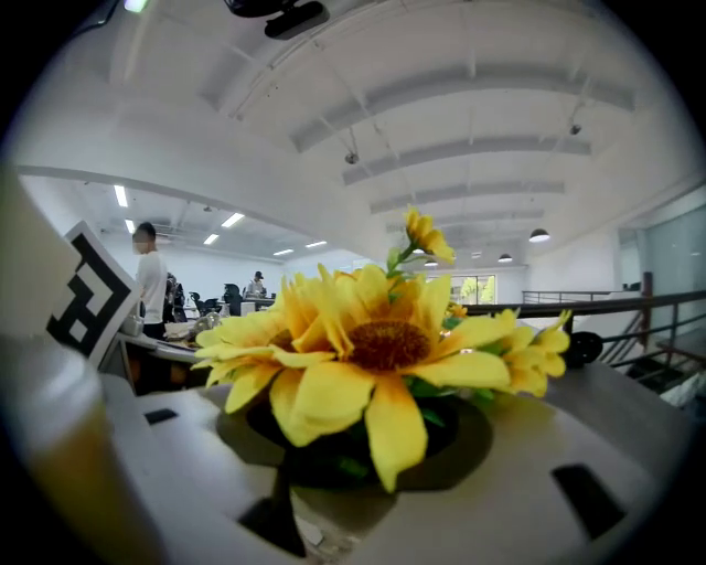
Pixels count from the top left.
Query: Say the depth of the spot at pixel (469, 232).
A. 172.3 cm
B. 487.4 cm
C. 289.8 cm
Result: B.
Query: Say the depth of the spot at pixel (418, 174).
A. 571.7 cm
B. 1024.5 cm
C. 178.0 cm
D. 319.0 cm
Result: D.
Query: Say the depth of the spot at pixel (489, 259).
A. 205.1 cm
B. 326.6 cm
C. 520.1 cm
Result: C.
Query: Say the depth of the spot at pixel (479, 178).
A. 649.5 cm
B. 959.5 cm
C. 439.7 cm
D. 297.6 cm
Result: D.
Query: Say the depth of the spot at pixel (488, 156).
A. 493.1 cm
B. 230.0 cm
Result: B.
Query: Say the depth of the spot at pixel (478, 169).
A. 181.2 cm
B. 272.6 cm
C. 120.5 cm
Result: B.
